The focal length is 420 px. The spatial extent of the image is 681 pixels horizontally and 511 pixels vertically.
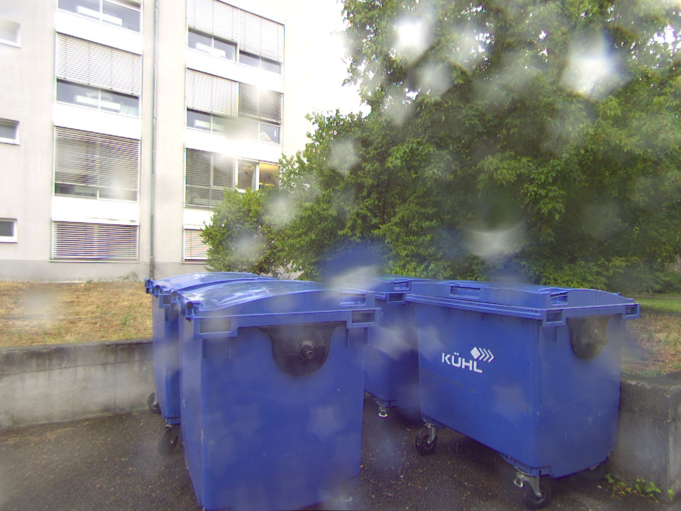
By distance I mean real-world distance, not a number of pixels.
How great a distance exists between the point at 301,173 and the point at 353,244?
1.73m

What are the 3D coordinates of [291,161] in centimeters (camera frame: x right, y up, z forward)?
(-110, 202, 931)

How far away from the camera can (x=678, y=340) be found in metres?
4.25

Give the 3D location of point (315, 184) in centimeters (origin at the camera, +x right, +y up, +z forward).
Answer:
(-49, 130, 793)

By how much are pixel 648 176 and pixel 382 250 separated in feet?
14.7

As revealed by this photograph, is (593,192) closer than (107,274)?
Yes

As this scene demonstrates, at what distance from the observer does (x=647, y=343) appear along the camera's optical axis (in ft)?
13.9

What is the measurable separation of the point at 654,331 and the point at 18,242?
16.3m

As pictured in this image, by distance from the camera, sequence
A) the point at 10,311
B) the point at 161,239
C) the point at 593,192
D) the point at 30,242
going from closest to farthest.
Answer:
the point at 10,311
the point at 593,192
the point at 30,242
the point at 161,239

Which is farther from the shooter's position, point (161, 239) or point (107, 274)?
point (161, 239)

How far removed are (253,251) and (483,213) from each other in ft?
23.3

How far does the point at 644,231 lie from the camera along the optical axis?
22.4ft

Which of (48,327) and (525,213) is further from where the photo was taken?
(525,213)

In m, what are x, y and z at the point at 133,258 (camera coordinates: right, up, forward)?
(-7.69, -0.12, 15.20)

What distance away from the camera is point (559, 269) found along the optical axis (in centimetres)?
658

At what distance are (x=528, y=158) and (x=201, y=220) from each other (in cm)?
1039

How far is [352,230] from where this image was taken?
25.5 feet

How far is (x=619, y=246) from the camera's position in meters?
7.37

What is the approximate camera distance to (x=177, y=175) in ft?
53.3

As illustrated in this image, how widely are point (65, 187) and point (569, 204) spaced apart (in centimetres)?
1509

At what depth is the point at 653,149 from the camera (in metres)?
6.02

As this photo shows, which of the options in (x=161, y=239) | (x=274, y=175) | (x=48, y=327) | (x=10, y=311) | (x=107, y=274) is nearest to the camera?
(x=48, y=327)

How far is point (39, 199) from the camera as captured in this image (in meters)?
13.5
